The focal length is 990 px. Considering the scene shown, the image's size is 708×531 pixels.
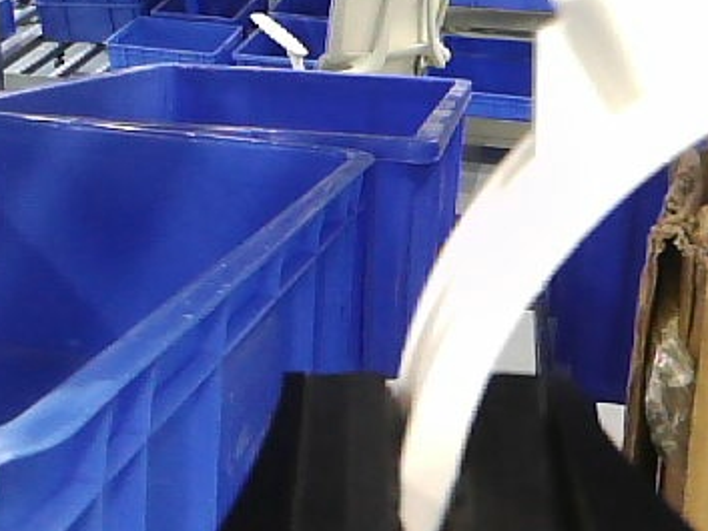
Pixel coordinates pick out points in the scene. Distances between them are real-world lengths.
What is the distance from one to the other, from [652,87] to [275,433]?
51 mm

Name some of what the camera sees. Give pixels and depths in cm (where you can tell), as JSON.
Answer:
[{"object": "white PVC pipe band", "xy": [584, 131]}, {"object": "large empty blue bin", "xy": [45, 333], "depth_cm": 67.2}]

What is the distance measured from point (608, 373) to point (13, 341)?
38.8cm

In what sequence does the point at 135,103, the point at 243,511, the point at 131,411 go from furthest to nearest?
the point at 135,103
the point at 131,411
the point at 243,511

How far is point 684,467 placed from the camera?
0.321 m

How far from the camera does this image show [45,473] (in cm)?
24.7

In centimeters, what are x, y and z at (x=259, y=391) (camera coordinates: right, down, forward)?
(-3.9, 5.4, 43.9)

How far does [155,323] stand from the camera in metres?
0.299

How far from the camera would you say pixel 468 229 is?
10.6 cm

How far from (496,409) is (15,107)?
71.4 cm

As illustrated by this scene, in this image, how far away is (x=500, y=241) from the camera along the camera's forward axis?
3.94 inches

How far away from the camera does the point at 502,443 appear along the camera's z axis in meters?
0.103

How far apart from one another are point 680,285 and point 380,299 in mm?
345

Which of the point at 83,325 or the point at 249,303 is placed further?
the point at 83,325

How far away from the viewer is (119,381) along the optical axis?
261 mm

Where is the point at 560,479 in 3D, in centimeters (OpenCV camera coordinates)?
(2.0, 2.0, 9.6)

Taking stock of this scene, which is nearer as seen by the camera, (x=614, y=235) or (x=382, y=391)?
(x=382, y=391)

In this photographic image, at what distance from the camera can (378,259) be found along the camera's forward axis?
64.3cm
